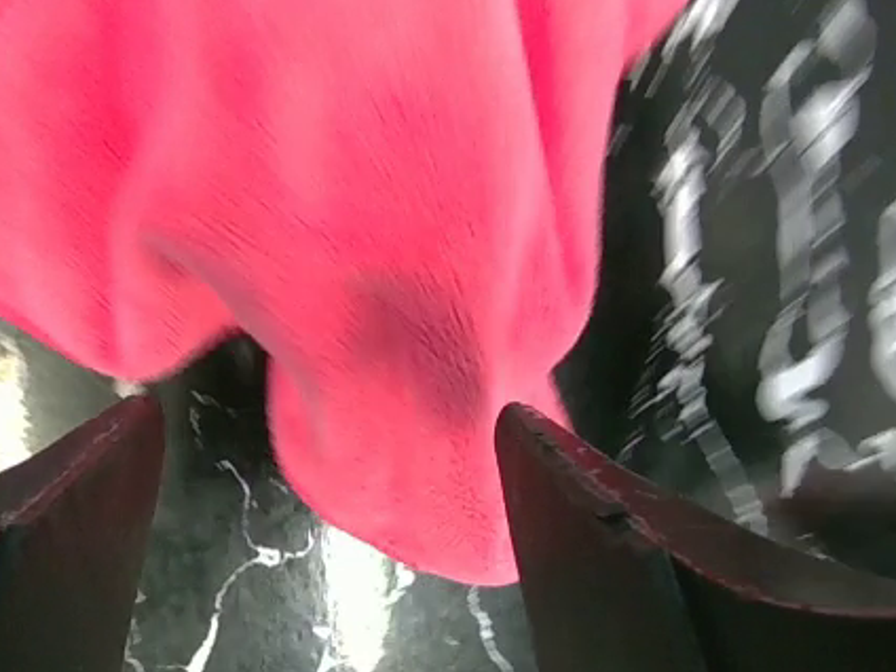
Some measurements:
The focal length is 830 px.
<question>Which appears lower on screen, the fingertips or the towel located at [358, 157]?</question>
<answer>The fingertips</answer>
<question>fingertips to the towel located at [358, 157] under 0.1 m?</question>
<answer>Yes</answer>
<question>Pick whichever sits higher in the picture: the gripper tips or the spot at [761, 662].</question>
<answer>The gripper tips</answer>
